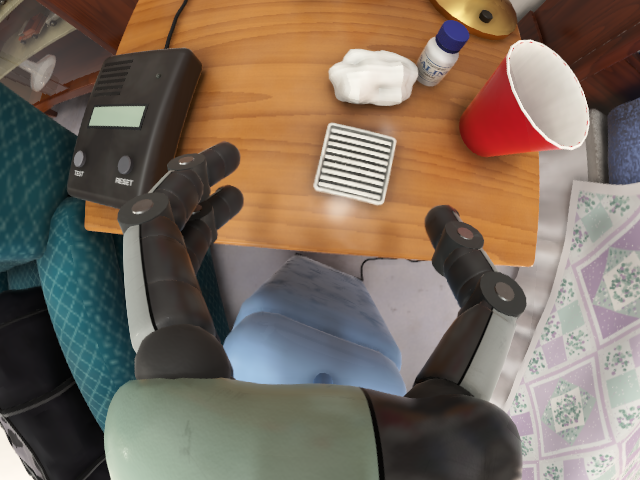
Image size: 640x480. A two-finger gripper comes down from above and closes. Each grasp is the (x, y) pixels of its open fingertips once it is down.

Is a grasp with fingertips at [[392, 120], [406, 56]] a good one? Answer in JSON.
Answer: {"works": false, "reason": "blocked"}

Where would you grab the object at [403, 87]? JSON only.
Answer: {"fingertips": [[371, 47], [371, 120]]}

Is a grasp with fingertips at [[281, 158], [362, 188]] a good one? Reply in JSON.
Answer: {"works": false, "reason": "finger_hits_object"}

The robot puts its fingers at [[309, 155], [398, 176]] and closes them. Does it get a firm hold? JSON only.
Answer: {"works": true}

